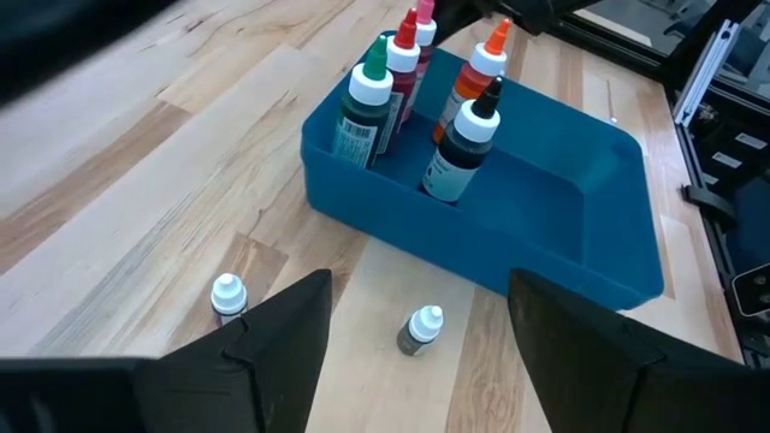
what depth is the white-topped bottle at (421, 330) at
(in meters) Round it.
0.23 m
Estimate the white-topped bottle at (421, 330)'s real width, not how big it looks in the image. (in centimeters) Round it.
2 cm
